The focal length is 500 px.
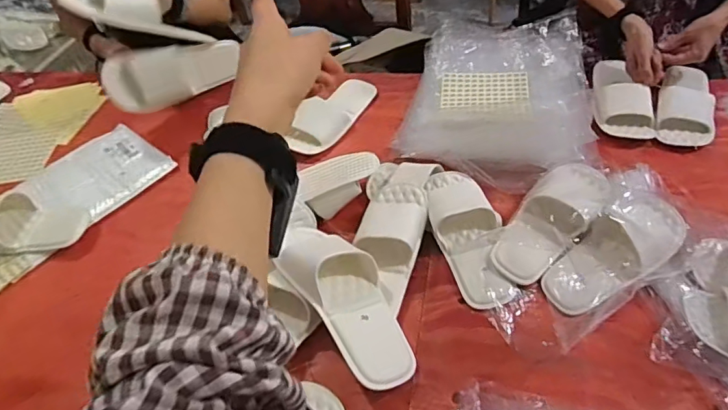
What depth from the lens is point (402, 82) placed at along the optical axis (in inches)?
41.63

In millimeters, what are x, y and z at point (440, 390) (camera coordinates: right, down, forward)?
(98, 230, 627)

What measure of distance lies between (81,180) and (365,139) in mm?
514

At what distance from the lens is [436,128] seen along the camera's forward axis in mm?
844

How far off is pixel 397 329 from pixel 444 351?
69 millimetres

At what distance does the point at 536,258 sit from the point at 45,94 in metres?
1.150

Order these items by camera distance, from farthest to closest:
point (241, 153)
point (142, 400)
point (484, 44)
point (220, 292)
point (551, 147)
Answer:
point (484, 44), point (551, 147), point (241, 153), point (220, 292), point (142, 400)

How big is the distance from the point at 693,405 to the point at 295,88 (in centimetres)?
58.5

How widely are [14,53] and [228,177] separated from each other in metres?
1.606

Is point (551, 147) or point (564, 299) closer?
point (564, 299)

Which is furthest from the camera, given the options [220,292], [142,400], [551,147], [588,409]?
[551,147]

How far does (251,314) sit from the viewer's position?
0.800 ft

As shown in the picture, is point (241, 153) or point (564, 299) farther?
point (564, 299)

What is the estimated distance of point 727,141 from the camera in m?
0.802

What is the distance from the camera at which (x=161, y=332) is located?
0.236 m

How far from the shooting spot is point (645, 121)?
840 millimetres

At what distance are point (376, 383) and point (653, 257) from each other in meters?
0.381

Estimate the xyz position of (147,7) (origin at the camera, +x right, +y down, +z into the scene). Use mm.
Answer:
(-387, -358, 950)

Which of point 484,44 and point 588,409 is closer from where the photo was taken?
point 588,409

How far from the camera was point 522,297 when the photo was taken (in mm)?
681

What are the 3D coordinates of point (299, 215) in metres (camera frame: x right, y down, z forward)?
(-0.096, 0.016, 0.794)

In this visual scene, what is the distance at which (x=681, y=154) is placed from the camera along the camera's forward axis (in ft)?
2.655

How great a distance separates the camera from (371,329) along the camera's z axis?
661 millimetres
